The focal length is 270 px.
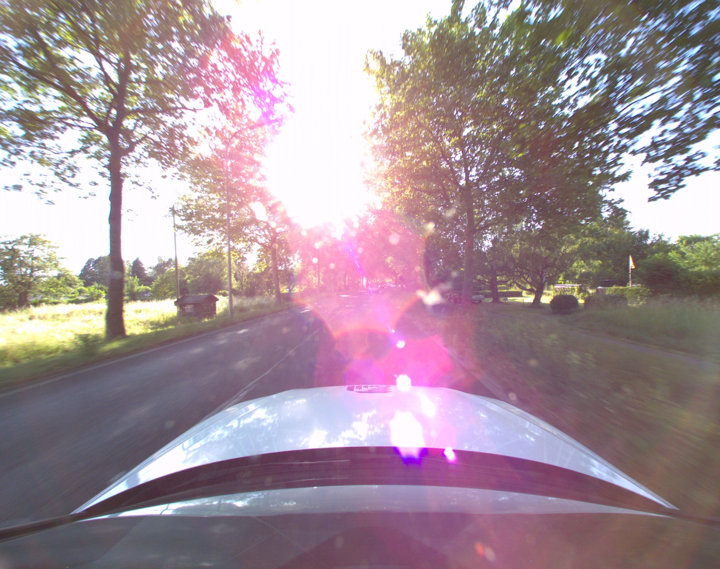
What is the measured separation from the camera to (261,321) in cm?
1212

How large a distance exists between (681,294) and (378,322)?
20.4 m

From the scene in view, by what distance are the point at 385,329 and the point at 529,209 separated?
24.7ft

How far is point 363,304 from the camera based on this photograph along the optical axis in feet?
74.3

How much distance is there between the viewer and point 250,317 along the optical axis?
1283cm

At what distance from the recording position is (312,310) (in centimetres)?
1740

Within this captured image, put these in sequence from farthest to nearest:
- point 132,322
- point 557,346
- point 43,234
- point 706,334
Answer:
point 43,234
point 132,322
point 706,334
point 557,346

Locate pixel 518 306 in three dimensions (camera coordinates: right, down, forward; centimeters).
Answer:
(1601, 245, 2809)

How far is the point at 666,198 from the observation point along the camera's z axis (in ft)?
21.5

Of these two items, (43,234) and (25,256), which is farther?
(43,234)

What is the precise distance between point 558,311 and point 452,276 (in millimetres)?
15285

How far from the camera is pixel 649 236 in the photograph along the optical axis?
159ft

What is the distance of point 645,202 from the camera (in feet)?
21.8

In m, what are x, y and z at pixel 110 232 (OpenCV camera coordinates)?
(-7.58, -1.47, 8.02)

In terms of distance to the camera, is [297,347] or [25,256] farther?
[25,256]

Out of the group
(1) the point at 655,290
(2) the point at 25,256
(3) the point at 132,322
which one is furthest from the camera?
(2) the point at 25,256

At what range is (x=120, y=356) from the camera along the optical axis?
6078 mm

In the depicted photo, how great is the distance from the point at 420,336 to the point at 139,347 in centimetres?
743

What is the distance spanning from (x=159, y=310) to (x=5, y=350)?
1016 centimetres

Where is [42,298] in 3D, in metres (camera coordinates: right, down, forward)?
(-45.10, 2.18, 37.61)

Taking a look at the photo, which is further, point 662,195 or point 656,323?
point 656,323

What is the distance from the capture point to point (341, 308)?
61.2 feet

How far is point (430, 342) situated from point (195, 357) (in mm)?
5637
